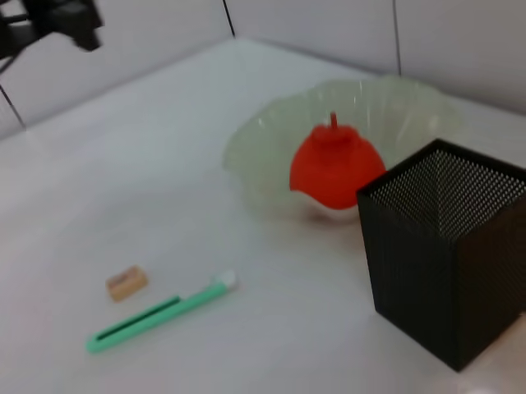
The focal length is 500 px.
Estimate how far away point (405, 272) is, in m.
0.293
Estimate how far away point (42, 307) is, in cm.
44.7
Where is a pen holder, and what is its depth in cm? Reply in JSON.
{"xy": [444, 255], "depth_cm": 25.4}
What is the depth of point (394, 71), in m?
0.656
